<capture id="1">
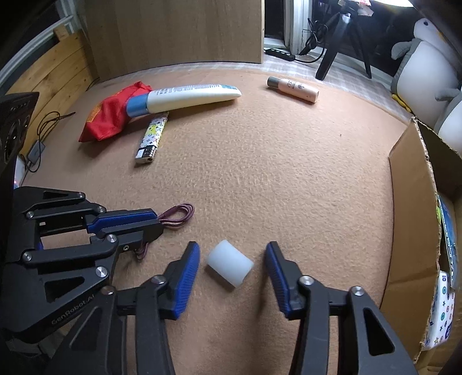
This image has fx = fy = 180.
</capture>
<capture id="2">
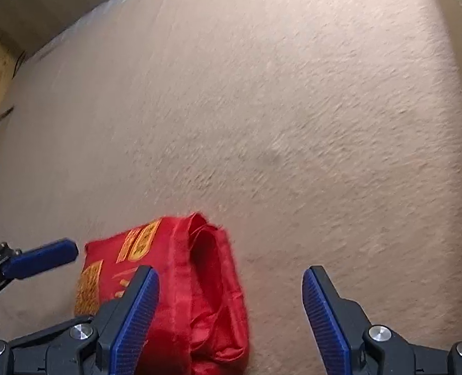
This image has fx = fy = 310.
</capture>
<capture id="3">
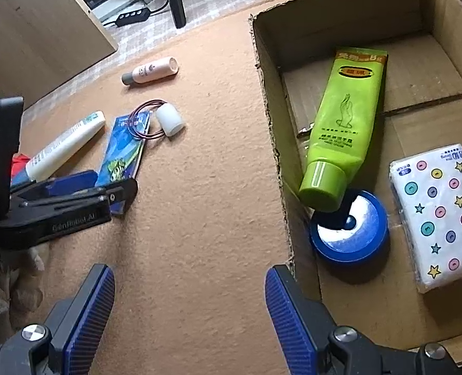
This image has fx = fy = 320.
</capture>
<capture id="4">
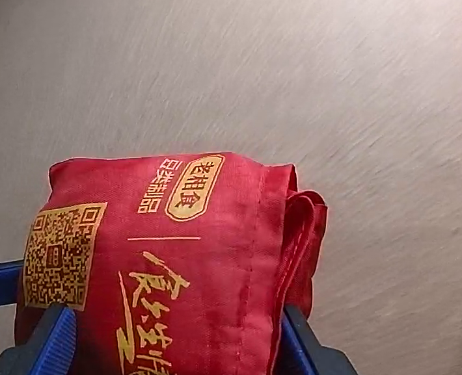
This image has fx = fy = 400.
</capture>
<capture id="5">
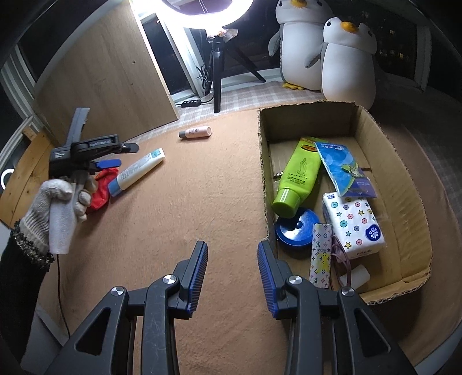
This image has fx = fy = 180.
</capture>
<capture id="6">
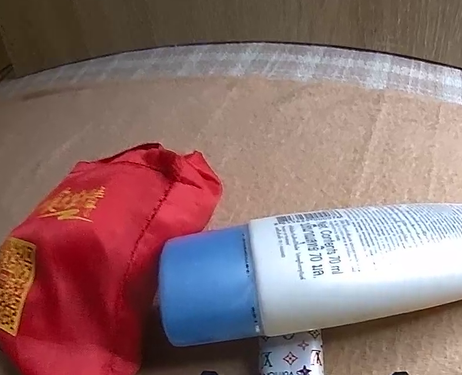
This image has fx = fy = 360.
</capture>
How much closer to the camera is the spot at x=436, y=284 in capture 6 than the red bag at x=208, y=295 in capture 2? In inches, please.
2.2 inches
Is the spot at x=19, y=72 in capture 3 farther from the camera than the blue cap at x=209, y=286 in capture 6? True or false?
True
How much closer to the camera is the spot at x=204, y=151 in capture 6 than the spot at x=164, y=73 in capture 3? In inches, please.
5.1 inches
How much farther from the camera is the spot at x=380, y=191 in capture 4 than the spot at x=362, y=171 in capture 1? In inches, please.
1.8 inches
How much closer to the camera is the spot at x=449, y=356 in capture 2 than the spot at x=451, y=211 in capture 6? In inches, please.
2.2 inches
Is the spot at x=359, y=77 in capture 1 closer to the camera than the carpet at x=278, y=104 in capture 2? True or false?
False
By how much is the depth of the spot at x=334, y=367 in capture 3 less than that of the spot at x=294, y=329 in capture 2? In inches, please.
3.1 inches
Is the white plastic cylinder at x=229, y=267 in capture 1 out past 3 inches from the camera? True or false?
True
